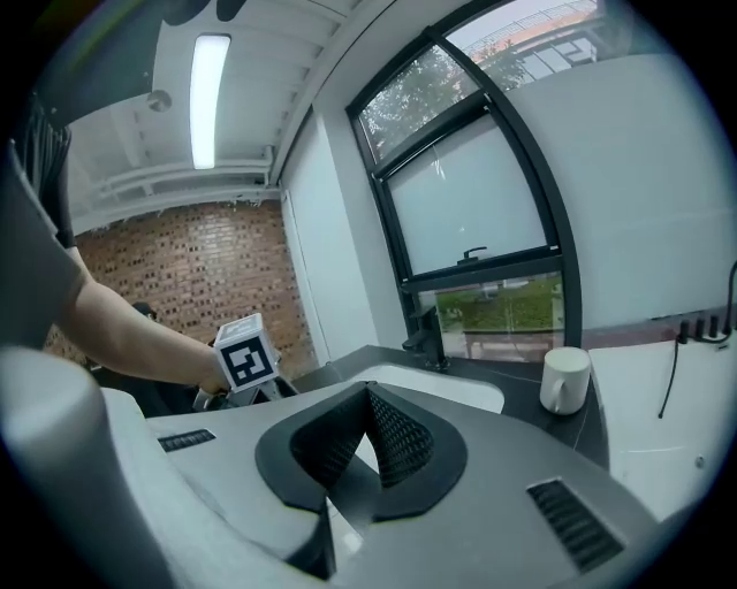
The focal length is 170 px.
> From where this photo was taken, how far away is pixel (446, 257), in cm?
154.9 cm.
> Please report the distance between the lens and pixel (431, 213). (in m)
That's 1.549 m.
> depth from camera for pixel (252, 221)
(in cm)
Maybe 306.2 cm.
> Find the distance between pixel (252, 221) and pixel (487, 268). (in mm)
About 4024 mm apart.
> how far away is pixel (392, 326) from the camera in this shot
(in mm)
That's 1838 mm.
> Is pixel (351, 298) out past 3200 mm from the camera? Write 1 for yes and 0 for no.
0
